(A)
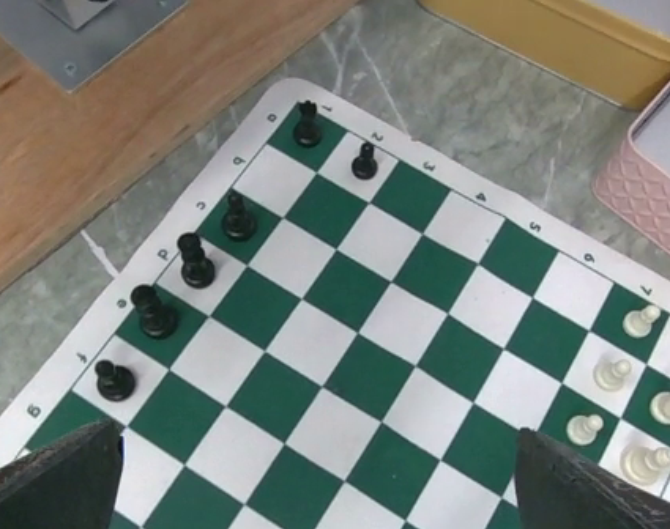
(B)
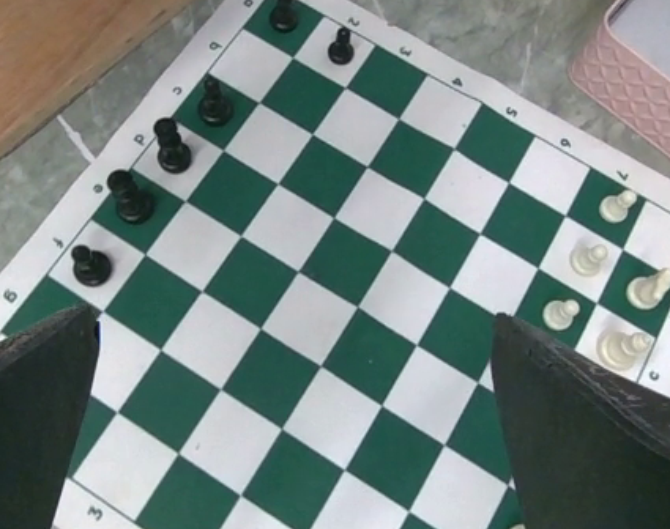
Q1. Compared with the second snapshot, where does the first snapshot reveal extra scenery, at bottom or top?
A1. top

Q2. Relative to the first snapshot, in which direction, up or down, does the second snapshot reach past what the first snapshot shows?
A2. down

